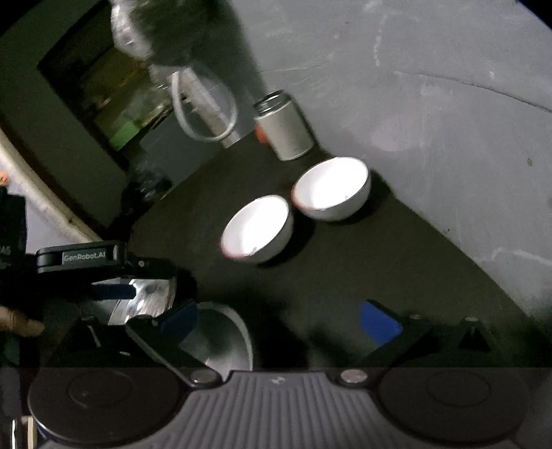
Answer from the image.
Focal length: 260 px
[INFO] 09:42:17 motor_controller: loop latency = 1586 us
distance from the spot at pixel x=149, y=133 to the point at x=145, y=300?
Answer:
Around 98.2 centimetres
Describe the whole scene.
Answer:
Several white cups and a pale cylindrical container with a metallic top sit on a dark surface, with a pale grey wall or sheet along the right. A black gripper with two fingers fills the bottom of the view, and part of a person's hand and some dark equipment show at the left edge. The background at the upper left is dark and cluttered.
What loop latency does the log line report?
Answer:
1586 us
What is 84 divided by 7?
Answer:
12
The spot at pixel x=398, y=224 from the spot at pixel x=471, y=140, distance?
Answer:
Around 12.7 centimetres
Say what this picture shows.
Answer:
A black gripper reaches over a dark table holding white cups and a small white container with a metallic top, beside a pale grey wall.
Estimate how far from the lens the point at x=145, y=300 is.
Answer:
Around 34.1 centimetres
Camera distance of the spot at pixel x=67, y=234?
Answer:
Around 77.4 centimetres
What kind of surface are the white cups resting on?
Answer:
A dark, flat tabletop
